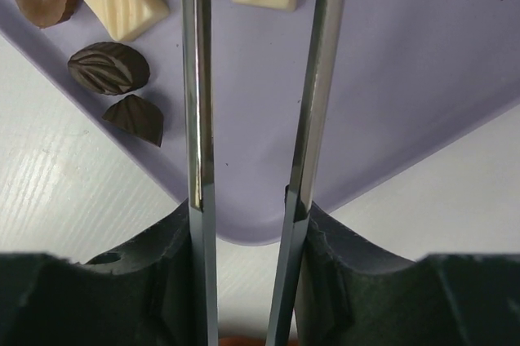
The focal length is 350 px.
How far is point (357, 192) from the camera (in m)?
0.178
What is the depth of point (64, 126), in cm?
19.9
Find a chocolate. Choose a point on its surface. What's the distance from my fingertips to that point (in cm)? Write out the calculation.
Where the fingertips would meet: at (248, 191), depth ≈ 15.0 cm
Chocolate: at (108, 66), depth ≈ 16.0 cm
Forward = object depth - fingertip depth = 16.0 - 15.0 = 1.0 cm
Right of the fingertips ≈ -6.4 cm
Down from the fingertips ≈ -5.6 cm
Total distance = √(forward² + right² + down²) = √(1.0² + (-6.4)² + (-5.6)²) = 8.6 cm
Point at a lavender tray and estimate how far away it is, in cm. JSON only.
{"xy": [471, 28], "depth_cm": 14.5}
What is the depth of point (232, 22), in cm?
15.8
